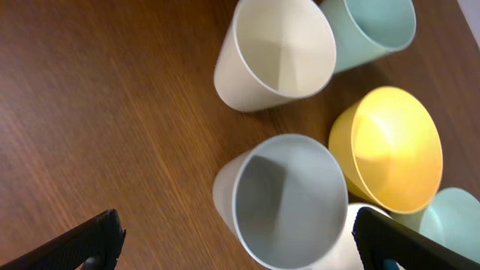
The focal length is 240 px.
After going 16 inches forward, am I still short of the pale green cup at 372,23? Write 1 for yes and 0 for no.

0

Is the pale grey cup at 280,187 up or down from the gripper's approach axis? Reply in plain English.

In the gripper's frame, the vertical direction toward the pale grey cup at 280,187 is down.

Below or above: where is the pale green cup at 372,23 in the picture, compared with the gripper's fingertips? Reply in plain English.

The pale green cup at 372,23 appears above the gripper's fingertips in the picture.

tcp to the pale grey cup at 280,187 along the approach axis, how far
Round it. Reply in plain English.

About 4 inches along the axis.

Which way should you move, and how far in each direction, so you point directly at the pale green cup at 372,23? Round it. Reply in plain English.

Move 5 inches to the right and 3 inches up to align with the pale green cup at 372,23.

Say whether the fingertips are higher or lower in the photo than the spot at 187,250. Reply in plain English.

The fingertips are higher in the photo.

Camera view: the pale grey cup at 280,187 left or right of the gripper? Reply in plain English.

Looks like right.

